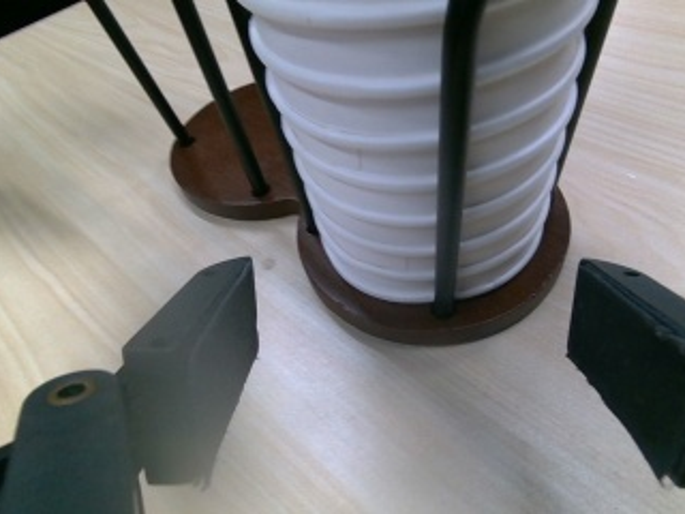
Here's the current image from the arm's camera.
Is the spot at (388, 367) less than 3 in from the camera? No
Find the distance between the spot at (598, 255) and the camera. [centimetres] 17.2 cm
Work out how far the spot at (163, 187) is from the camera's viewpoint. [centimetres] 24.7 cm
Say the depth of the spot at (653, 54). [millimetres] 243 mm
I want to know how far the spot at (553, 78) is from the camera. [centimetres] 10.3 cm
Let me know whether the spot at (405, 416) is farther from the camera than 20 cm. No
